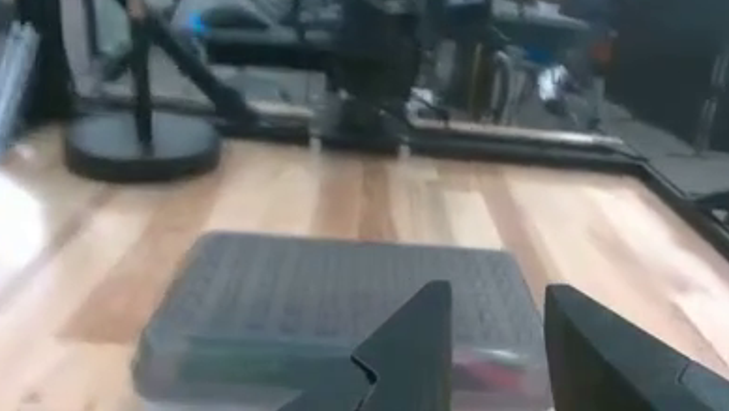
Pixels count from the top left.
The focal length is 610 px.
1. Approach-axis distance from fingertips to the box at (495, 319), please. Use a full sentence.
Depth-wise, along the approach, the box at (495, 319) lies in front of the fingers by 7.6 inches.
